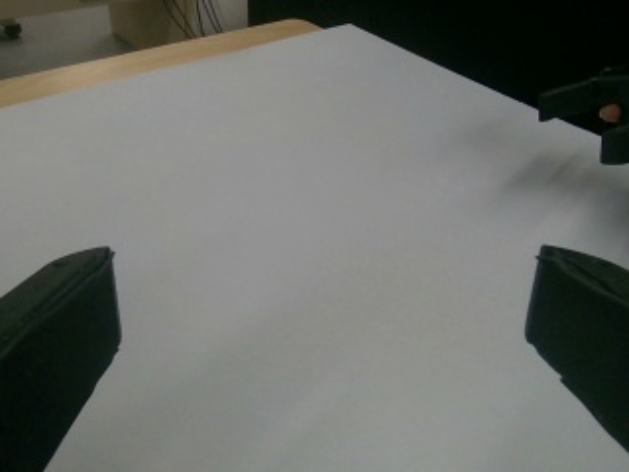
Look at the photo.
Q: I'm trying to figure out how much farther back the spot at pixel (297,30) is than the spot at pixel (580,215). Any idea?
Options: 39.6 inches | 10.3 inches | 20.2 inches | 77.4 inches
A: 10.3 inches
Q: I'm trying to figure out how much farther back the spot at pixel (392,297) is than the spot at pixel (71,406). Any idea?
Options: 5.0 inches | 8.2 inches | 3.0 inches | 1.8 inches
A: 8.2 inches
Q: I'm trying to figure out how much farther back the spot at pixel (455,207) is than the spot at pixel (370,339). Any idea?
Options: 2.7 inches | 4.2 inches | 1.1 inches | 1.7 inches
A: 4.2 inches
Q: From this vantage point, how far off is the spot at pixel (81,122)?
Options: 7.0 inches | 27.8 inches | 14.0 inches
A: 14.0 inches
Q: Roughly how far is the spot at pixel (71,406) from the spot at pixel (81,122) in the actual scene?
Options: 7.7 inches | 13.9 inches
A: 13.9 inches
